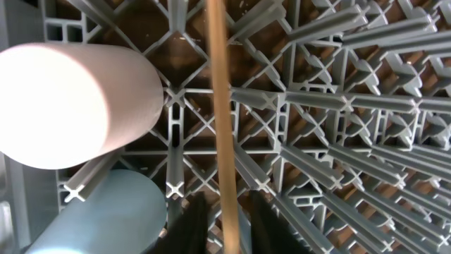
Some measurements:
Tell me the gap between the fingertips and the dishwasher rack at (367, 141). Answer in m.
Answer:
approximately 0.21 m
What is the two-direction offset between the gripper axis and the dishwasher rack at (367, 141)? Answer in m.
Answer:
right by 0.15 m, then down by 0.04 m
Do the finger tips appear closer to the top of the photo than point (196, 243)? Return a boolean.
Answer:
true
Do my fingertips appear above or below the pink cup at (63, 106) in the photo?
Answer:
below
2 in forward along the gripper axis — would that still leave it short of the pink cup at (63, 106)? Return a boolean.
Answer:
false
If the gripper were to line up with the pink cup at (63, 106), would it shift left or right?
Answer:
left
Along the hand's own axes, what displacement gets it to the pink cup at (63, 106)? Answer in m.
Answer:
left by 0.07 m, then up by 0.04 m, then forward by 0.02 m
